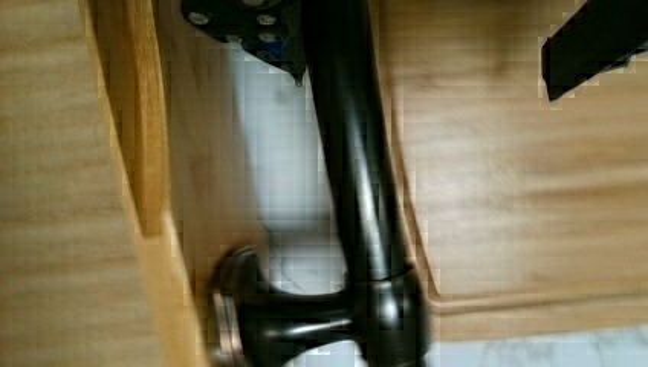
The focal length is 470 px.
1. What's the z-distance of the point at (560, 272) from the camera?
Measured from the camera, the point at (560, 272) is 22.5cm away.
2. What's the z-distance of the point at (473, 303) from the camera?
Measured from the camera, the point at (473, 303) is 22.9cm away.
3. What's the z-distance of the point at (271, 158) from the camera?
Measured from the camera, the point at (271, 158) is 23.8cm away.
4. What's the z-distance of the point at (317, 279) from the camera?
Measured from the camera, the point at (317, 279) is 24.5cm away.
5. What's the z-distance of the point at (437, 292) from the camera?
Measured from the camera, the point at (437, 292) is 22.8cm away.
6. What's the z-distance of the point at (329, 283) from the camera?
Measured from the camera, the point at (329, 283) is 24.6cm away.
7. So how far away from us is the point at (547, 25) in this picture?
The camera is separated from the point at (547, 25) by 21.1cm.
